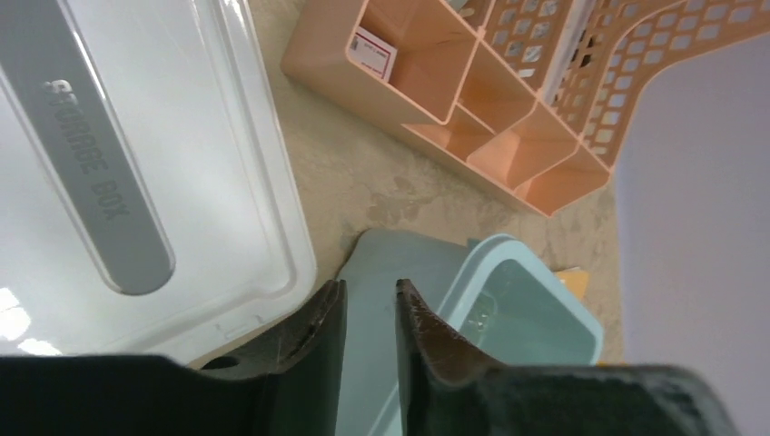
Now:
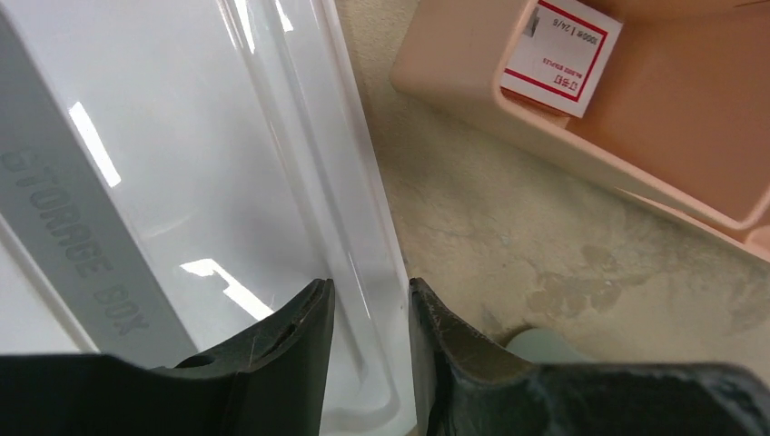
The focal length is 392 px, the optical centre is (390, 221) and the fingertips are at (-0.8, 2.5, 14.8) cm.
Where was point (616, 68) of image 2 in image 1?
[397, 70]
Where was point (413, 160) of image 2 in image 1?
[295, 117]
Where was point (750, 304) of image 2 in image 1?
[487, 218]
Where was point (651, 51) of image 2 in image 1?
[412, 64]
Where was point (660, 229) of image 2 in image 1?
[434, 168]
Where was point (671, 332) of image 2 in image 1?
[450, 236]
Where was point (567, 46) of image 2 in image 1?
[372, 57]
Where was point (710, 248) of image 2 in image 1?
[461, 182]
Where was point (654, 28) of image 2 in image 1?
[411, 54]
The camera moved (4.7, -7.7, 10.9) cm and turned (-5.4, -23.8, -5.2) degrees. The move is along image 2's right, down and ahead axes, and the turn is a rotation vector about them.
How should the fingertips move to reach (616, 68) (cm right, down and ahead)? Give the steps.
Match in image 1: (397, 70)
Lens distortion: small
With the camera's turn undone = (397, 70) rotated by (5.4, 23.8, 5.2) degrees = (594, 15)
Shift in y = 15 - 68 = -53 px
Pixels from centre = 15 - 221 = -206 px
Depth = (focal length * move down - pixels from centre * move ahead) / shift = (392 * (-7.7) - (-206) * 10.9) / (-53) = (-3018.4 - (-2245.4)) / (-53) = -773 / (-53) = 14.6 cm
Right of the camera = (x - centre x) * depth / focal length = (616 - 390) * 14.6 / 392 = 8.4 cm
Down from the camera = (y - centre y) * depth / focal length = (68 - 221) * 14.6 / 392 = -5.7 cm
From the fingertips = (right, down, depth) - fingertips = (8.4, -5.7, 14.6) - (-0.8, 2.5, 14.8) = (9.2, -8.2, -0.2) cm
Between the fingers? no
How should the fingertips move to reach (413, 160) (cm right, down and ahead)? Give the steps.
Match in image 1: (295, 117)
Lens distortion: small
With the camera's turn undone = (295, 117) rotated by (5.4, 23.8, 5.2) degrees = (472, 76)
Shift in y = 76 - 160 = -84 px
Pixels from centre = 76 - 221 = -145 px
Depth = (focal length * move down - pixels from centre * move ahead) / shift = (392 * (-7.7) - (-145) * 10.9) / (-84) = (-3018.4 - (-1580.5)) / (-84) = -1437.9 / (-84) = 17.1 cm
Right of the camera = (x - centre x) * depth / focal length = (413 - 390) * 17.1 / 392 = 1.0 cm
Down from the camera = (y - centre y) * depth / focal length = (160 - 221) * 17.1 / 392 = -2.7 cm
From the fingertips = (right, down, depth) - fingertips = (1.0, -2.7, 17.1) - (-0.8, 2.5, 14.8) = (1.8, -5.2, 2.3) cm
Between the fingers? no
